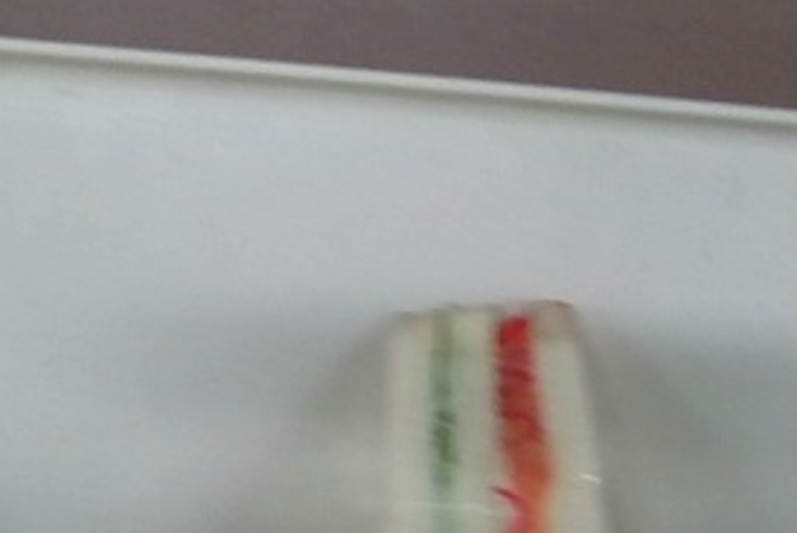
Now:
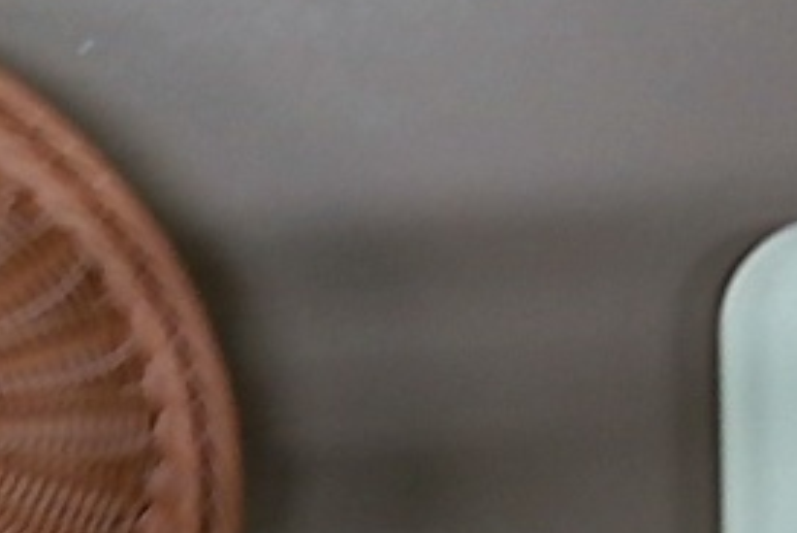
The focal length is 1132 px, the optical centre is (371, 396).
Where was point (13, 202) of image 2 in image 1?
out of view
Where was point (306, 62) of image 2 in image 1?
out of view
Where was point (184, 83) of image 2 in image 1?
out of view
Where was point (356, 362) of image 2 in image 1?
out of view
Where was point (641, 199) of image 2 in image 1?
out of view
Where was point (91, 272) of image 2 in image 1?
out of view
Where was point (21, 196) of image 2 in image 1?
out of view
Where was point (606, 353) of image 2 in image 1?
out of view
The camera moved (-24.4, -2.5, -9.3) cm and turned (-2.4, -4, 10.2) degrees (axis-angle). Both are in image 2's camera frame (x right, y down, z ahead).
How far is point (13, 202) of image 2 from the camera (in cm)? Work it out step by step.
Match in image 1: out of view, so can't triangulate
Depth: about 37.8 cm
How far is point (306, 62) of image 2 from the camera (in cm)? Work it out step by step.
Match in image 1: out of view, so can't triangulate
Depth: about 37.4 cm
